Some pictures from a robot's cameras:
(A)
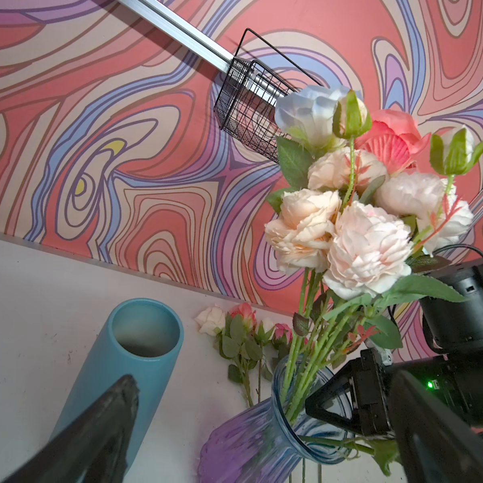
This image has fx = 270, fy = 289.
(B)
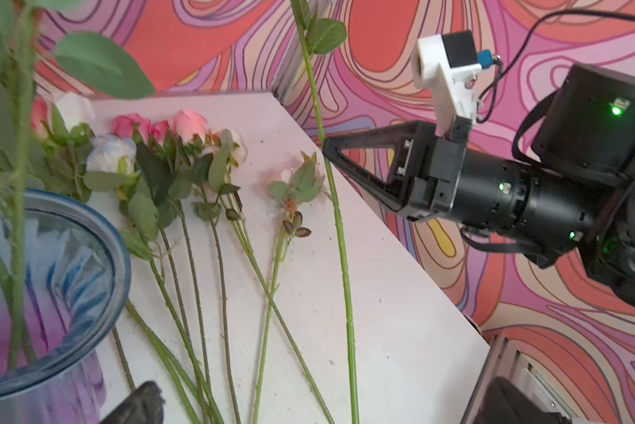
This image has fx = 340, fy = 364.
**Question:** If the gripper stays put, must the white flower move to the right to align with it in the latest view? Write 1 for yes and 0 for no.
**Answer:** 1

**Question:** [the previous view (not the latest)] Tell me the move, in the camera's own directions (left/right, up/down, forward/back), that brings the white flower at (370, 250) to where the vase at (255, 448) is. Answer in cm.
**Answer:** 8.5 cm left, 20.8 cm down and 10.3 cm forward

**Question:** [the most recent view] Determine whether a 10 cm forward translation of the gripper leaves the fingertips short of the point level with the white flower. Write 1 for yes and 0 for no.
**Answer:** 1

